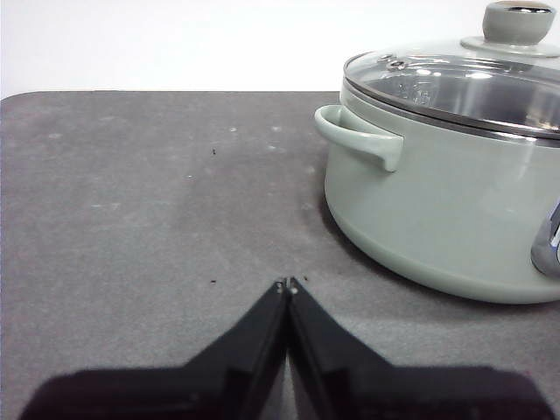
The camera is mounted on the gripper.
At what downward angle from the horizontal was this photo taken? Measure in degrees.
32
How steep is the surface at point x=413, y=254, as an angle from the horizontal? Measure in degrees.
89
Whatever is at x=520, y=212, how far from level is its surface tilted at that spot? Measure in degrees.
88
